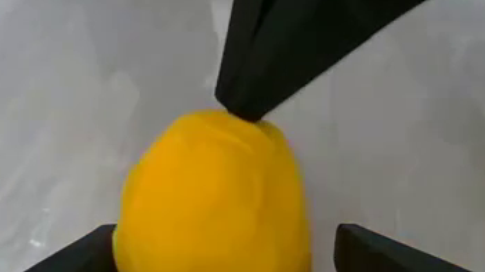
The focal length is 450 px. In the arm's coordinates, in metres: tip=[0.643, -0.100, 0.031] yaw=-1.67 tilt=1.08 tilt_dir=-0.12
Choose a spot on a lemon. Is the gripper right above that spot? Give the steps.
Lemon: at (216, 245)
Going straight down, the gripper lands at: (228, 252)
Gap right in the image: about -0.006 m
Gap up in the image: about -0.013 m
Image right, in the arm's axes = (cos(yaw), sin(yaw)) = (cos(-1.67), sin(-1.67)) = (-0.099, -0.995)
Image up, in the arm's axes = (-sin(yaw), cos(yaw)) = (0.995, -0.099)
Move = gap right * image right + gap up * image up = -0.006 * (-0.099, -0.995) + (-0.013) * (0.995, -0.099) = (-0.012, 0.007) m
Target = tip + move = (0.643, -0.100) + (-0.012, 0.007) = (0.631, -0.093) m
Length of the move = sqrt((-0.012)^2 + 0.007^2) = 0.014 m
Lined up (within 0.02 m)? 0.014 < 0.02, so yes
